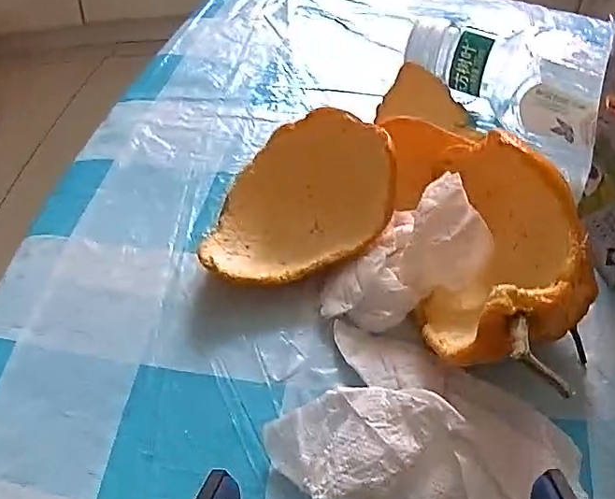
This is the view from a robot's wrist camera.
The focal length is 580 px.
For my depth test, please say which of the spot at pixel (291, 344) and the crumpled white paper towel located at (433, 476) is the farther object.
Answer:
The spot at pixel (291, 344) lies farther out.
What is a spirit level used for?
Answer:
It is used to check whether a surface is perfectly horizontal or vertical.
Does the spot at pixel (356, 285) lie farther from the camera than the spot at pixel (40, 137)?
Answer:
Nope.
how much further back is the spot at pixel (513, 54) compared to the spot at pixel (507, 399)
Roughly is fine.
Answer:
Looks like 0.10 meters.
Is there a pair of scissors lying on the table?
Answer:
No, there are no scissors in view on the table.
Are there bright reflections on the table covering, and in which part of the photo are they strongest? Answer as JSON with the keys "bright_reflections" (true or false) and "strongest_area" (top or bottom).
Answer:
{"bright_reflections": true, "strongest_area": "top"}
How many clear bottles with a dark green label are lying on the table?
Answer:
Just one
